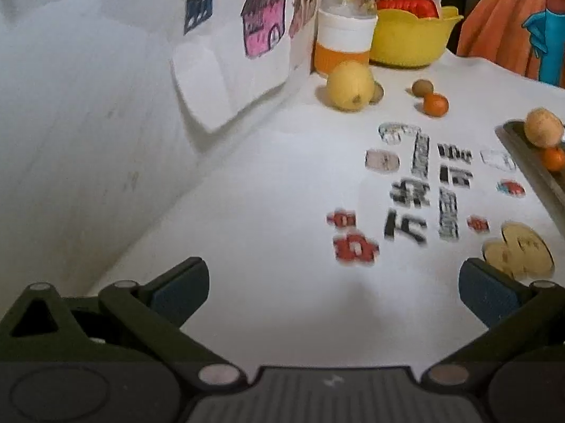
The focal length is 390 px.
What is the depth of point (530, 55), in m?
0.92
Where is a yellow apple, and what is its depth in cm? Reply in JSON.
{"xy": [350, 85], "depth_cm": 43.0}
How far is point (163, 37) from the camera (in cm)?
22.6
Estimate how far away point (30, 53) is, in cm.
13.1
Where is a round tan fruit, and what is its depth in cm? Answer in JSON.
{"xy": [545, 128], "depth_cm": 40.7}
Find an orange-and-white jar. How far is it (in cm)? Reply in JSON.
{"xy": [344, 38], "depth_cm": 50.8}
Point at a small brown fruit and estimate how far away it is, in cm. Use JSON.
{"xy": [422, 88], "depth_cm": 51.7}
